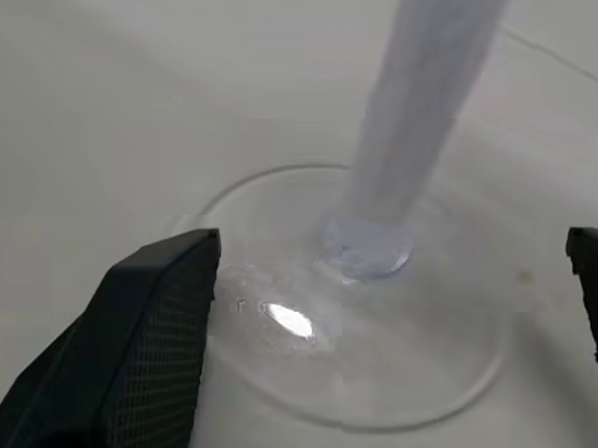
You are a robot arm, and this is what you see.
[request] Is the surface at (152, 282) further back in the scene than the surface at (249, 268)? Reply YES or NO.
[reply] NO
[request] For my depth test, please say which of the surface at (550, 412) and the surface at (276, 215) is the farther object.
[reply] The surface at (276, 215)
[request] I need to know: is the surface at (249, 262) over 5 centimetres from the camera? Reply YES or NO.
[reply] YES
[request] Estimate the distance from the camera to the surface at (224, 335). A rough figure will do. Don't use digits.
[reply] Eleven centimetres
[request] What is the depth value of the surface at (226, 295)? A rough figure will do. Don't use digits.
[reply] Twelve centimetres
